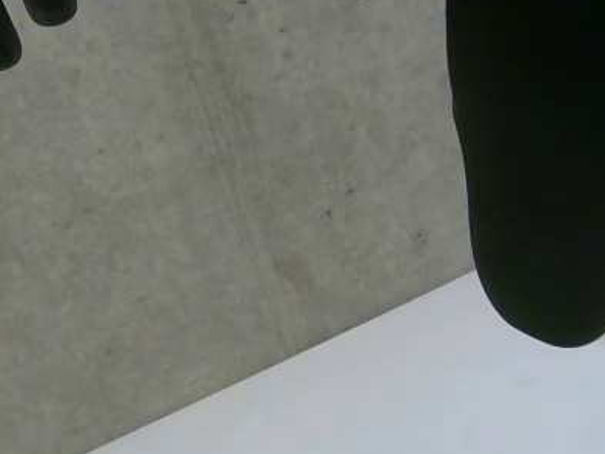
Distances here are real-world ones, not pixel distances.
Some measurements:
est. distance pixel [213, 403] to pixel [433, 228]	366 millimeters
pixel [131, 360] camera depth	688 millimeters
lens-to-pixel [364, 379] distance	662 millimeters
